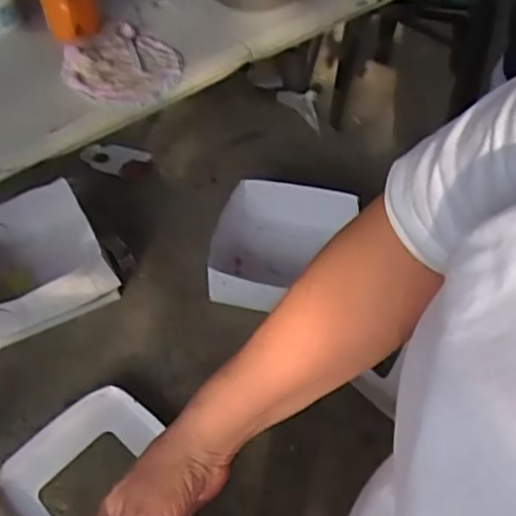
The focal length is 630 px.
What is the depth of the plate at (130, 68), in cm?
87.1
